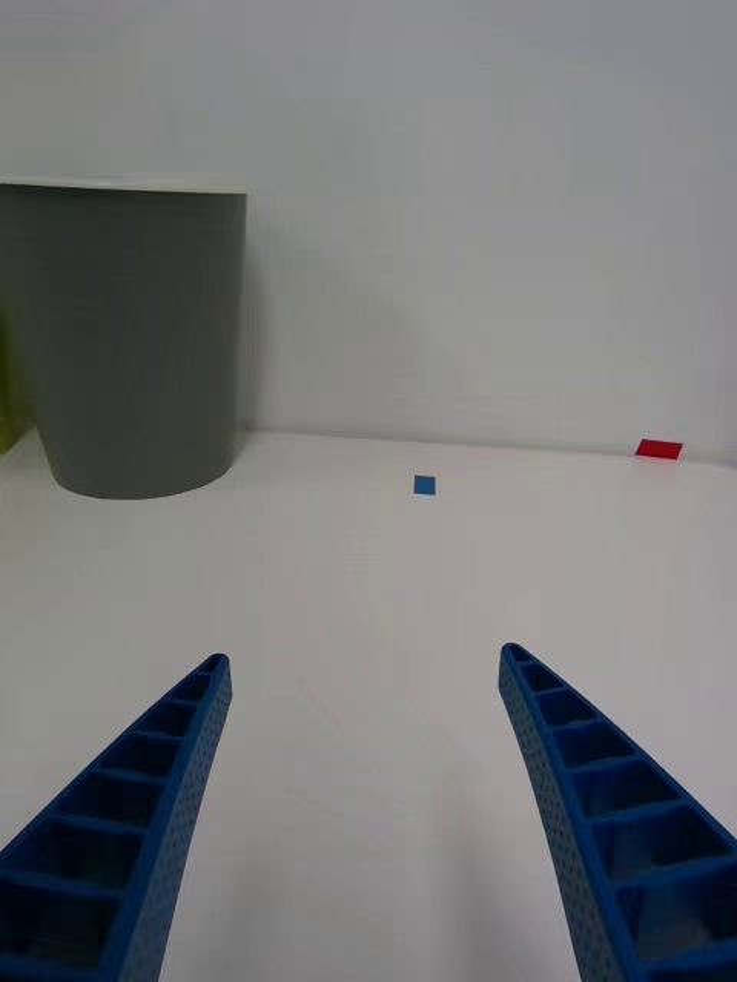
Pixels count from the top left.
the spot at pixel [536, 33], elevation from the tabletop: 35.9 centimeters
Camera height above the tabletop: 23.0 centimeters
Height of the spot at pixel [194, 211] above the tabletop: 21.6 centimeters
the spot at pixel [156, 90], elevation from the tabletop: 30.3 centimeters
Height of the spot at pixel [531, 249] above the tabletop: 19.8 centimeters
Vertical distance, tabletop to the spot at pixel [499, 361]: 9.1 centimeters
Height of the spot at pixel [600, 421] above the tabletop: 3.4 centimeters
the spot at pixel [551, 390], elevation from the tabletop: 6.4 centimeters
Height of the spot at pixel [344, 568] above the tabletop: 0.0 centimeters
